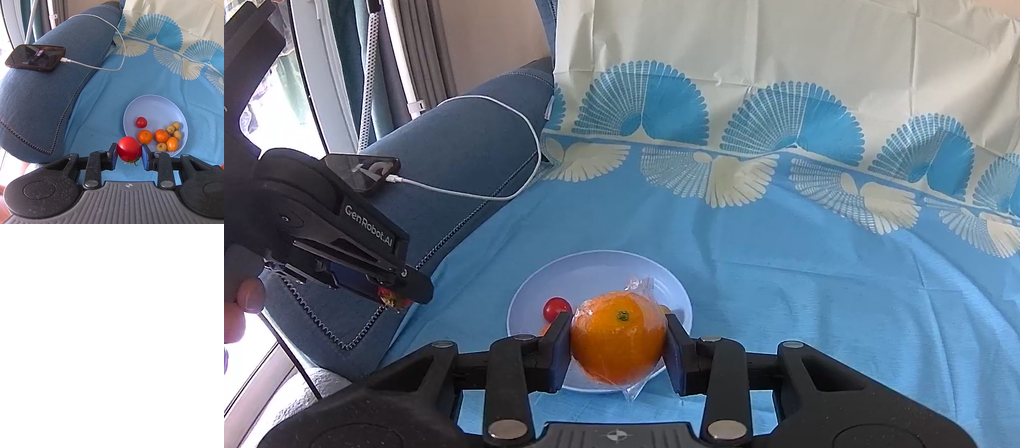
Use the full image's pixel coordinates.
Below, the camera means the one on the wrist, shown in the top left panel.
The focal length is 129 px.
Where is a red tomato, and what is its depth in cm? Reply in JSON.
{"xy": [129, 148], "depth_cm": 12.5}
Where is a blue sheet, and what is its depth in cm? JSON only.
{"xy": [211, 138], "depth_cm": 37.5}
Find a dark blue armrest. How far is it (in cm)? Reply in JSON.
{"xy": [39, 96], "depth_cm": 19.8}
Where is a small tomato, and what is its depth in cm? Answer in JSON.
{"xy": [141, 122], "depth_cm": 33.1}
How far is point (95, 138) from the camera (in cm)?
31.1
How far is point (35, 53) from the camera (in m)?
0.201
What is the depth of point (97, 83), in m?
0.384
